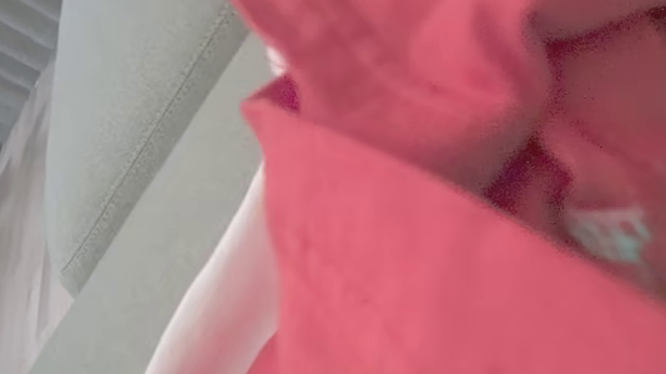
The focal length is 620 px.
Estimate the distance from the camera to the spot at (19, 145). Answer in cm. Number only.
344.5
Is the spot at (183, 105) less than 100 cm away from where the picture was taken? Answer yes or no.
yes
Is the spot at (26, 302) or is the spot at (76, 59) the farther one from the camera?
spot at (26, 302)
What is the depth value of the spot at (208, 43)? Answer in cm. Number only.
49.7
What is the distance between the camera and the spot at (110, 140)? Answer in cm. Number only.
55.5
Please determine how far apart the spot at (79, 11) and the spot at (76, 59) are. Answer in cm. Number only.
12.6
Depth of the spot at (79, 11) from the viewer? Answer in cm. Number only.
79.6
